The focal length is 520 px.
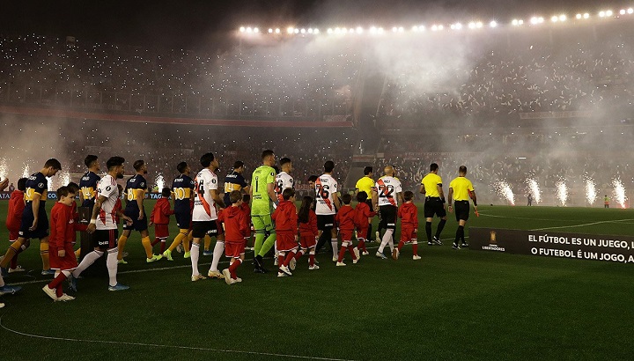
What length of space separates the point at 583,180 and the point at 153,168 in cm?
4041

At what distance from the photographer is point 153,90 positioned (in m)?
54.5

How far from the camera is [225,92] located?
5731 centimetres

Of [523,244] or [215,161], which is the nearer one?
[215,161]

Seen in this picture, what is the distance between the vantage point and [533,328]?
5.84 metres

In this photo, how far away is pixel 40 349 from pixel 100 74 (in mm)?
52495

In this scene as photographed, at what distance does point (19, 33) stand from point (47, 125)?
874cm

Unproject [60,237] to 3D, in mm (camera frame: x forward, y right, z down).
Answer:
(7422, -3642, 806)

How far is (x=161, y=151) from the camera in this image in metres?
54.2

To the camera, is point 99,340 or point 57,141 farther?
point 57,141

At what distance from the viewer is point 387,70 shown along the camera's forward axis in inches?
2192

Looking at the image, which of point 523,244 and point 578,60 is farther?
point 578,60

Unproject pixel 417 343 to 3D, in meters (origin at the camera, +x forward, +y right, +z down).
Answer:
(5.26, 1.01, 1.64)

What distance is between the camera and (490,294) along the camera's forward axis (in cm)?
778

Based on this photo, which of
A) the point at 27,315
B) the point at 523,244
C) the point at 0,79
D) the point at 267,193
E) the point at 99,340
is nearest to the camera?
the point at 99,340

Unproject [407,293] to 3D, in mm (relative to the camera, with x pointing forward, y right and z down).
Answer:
(7812, 1348, 1690)

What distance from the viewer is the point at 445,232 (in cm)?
1889

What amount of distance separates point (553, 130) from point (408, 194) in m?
44.5

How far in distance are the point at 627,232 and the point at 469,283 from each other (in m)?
12.0

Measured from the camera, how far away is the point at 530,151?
168 feet

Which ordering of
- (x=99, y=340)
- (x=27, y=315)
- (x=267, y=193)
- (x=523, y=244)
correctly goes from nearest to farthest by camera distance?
(x=99, y=340) < (x=27, y=315) < (x=267, y=193) < (x=523, y=244)

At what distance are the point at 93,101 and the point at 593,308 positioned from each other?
172 feet

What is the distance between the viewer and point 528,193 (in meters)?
47.4
